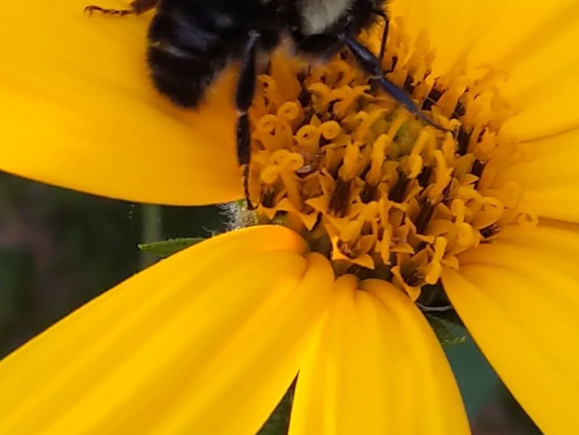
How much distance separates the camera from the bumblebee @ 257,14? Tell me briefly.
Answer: Approximately 9.8 centimetres.
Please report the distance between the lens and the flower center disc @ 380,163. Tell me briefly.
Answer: About 9.8 centimetres.
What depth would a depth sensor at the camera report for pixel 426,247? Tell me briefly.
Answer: 9.4 centimetres, roughly.
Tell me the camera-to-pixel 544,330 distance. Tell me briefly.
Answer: Looks like 8.7 centimetres.
